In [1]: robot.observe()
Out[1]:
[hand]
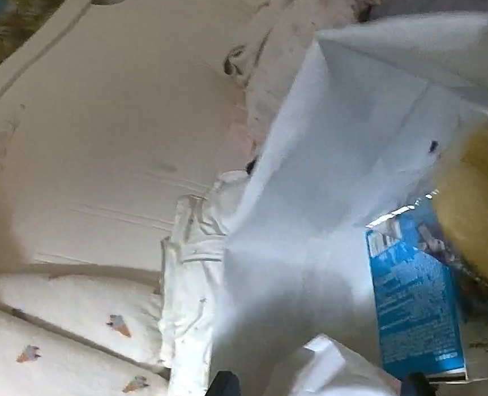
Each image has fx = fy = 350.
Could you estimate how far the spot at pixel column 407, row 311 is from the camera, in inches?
6.5 inches.

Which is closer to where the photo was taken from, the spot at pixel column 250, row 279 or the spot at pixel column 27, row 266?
The spot at pixel column 250, row 279.

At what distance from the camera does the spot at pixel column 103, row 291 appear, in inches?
22.0 inches.

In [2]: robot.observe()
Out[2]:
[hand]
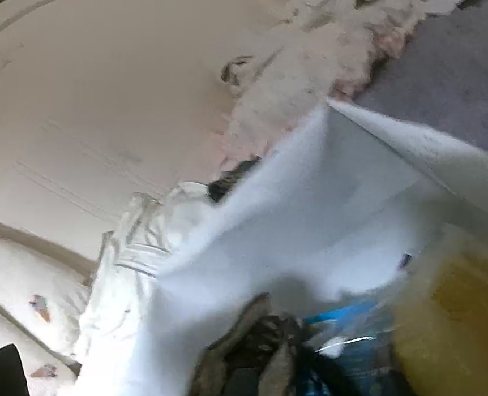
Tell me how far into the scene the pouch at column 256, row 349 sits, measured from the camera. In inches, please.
6.9 inches.

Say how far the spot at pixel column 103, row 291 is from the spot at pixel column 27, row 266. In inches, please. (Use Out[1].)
6.8 inches.

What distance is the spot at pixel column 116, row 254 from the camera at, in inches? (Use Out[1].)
24.7 inches.

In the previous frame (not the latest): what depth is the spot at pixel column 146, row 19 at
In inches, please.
31.1 inches.

